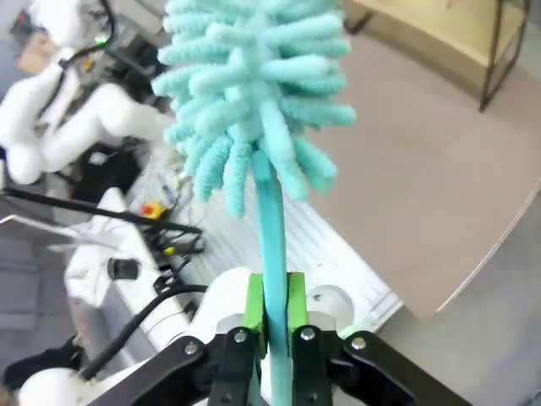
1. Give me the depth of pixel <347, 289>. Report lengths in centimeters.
Around 74.8 cm
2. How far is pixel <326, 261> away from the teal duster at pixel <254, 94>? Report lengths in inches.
Around 29.0 in
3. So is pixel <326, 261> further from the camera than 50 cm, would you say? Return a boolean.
True
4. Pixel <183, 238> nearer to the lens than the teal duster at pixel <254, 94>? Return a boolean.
False
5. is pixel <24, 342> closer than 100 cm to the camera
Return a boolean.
False
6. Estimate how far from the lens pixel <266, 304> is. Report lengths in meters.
Around 0.122 m
